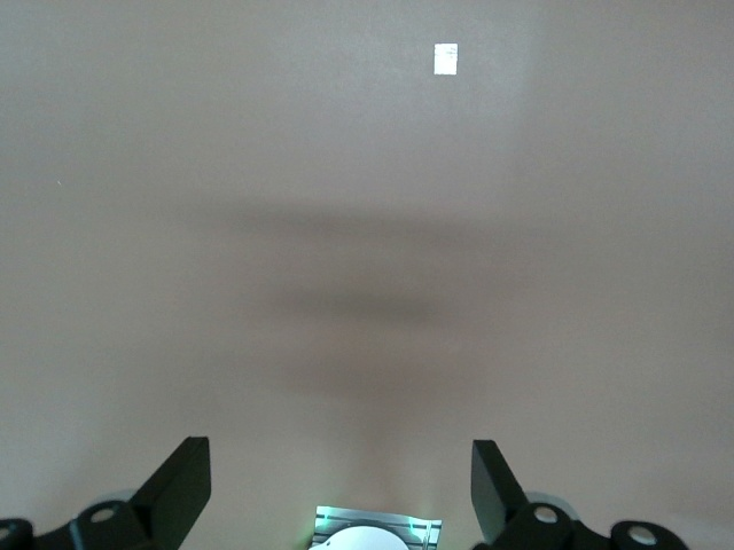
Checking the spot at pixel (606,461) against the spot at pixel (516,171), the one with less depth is the spot at pixel (516,171).
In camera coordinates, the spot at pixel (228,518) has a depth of 69.7 cm.
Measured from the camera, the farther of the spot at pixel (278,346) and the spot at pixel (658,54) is the spot at pixel (278,346).
